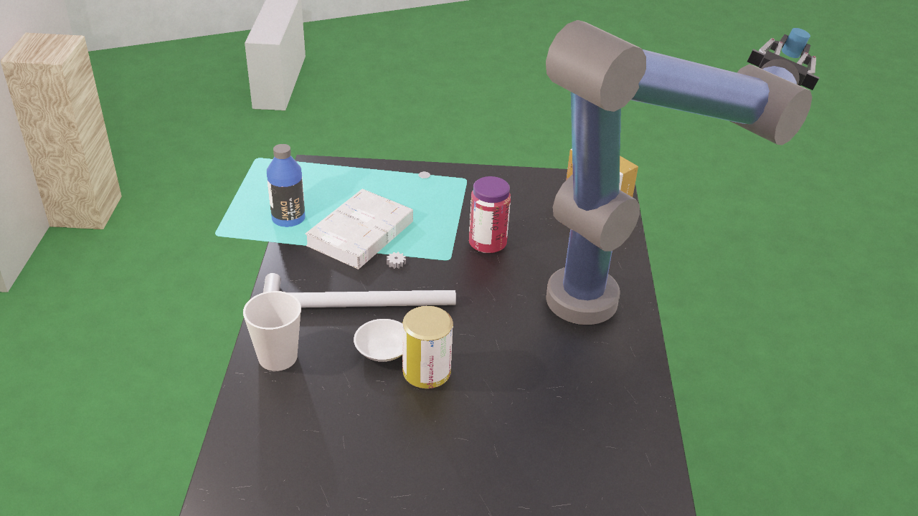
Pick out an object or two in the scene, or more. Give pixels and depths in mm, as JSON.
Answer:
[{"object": "cylinder", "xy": [795, 43], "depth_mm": 1639}, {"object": "can", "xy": [427, 347], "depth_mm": 1370}]

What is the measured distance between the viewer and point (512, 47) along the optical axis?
4000 mm

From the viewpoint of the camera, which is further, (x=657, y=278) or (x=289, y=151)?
(x=657, y=278)

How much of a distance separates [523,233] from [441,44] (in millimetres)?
2428

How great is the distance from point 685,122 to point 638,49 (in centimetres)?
241.6

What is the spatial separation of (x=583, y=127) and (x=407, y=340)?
1.305 feet

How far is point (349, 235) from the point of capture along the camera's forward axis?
5.487 ft

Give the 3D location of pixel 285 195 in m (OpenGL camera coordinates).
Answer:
(-0.312, 0.113, -1.686)

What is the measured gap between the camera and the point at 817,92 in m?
3.79

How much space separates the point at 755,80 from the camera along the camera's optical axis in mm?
1404

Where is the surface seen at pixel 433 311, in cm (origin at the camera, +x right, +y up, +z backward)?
(-3.8, -8.0, -140.3)

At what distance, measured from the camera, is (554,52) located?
1270 millimetres

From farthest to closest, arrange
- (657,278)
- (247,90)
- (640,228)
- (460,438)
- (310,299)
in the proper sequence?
(247,90) → (657,278) → (640,228) → (310,299) → (460,438)

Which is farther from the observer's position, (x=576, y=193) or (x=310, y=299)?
(x=310, y=299)

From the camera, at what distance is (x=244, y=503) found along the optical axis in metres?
1.26

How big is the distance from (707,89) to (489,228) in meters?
0.47

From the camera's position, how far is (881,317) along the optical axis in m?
2.74

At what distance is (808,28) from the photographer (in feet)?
13.97
